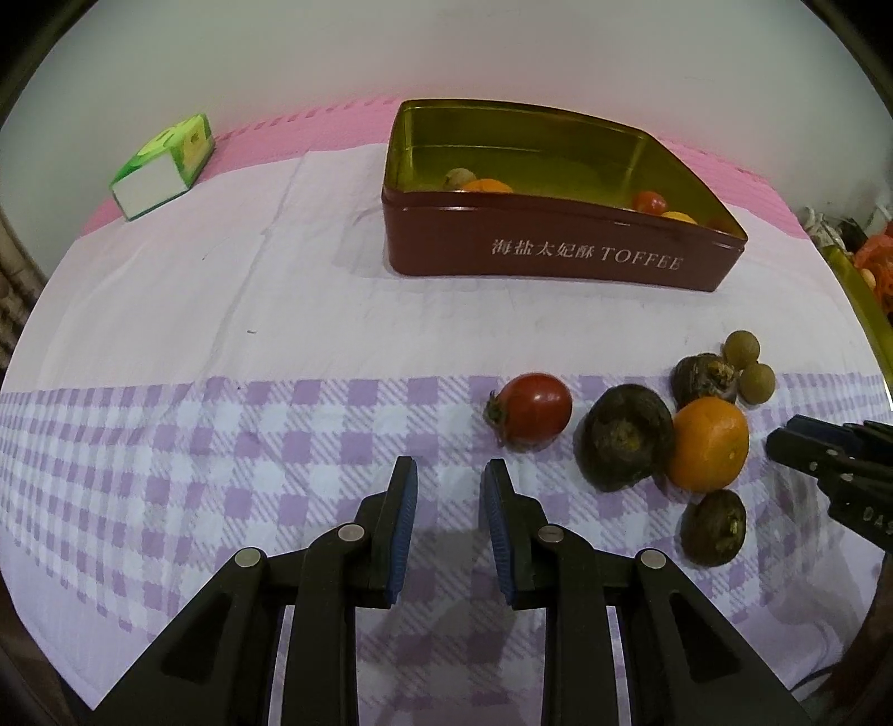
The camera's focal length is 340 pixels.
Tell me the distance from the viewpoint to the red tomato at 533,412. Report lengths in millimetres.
About 120 mm
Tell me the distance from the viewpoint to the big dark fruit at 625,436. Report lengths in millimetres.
About 115 mm
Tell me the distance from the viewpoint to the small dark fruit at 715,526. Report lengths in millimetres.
About 98 mm
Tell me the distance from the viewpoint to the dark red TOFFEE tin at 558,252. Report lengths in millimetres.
About 165 mm
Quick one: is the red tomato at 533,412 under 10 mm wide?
No
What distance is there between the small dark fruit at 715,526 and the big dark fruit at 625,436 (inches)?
About 2.3 in
